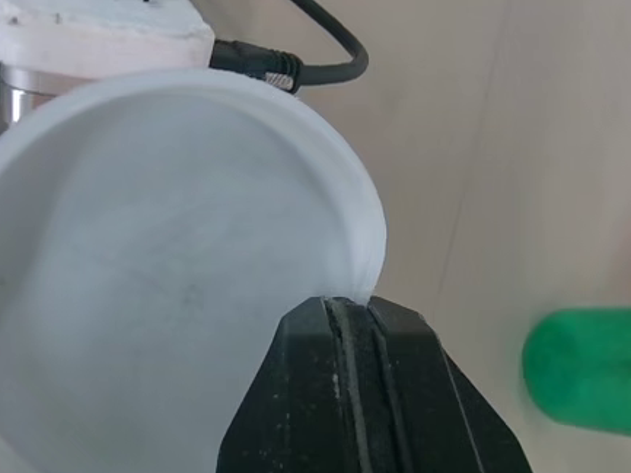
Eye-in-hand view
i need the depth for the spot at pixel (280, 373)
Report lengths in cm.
About 7 centimeters.
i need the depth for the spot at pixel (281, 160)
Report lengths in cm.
About 10 centimeters.
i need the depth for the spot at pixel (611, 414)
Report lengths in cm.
About 28 centimeters.
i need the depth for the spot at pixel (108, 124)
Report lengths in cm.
About 8 centimeters.
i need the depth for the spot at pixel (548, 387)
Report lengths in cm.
About 31 centimeters.
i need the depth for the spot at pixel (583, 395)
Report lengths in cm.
About 29 centimeters.
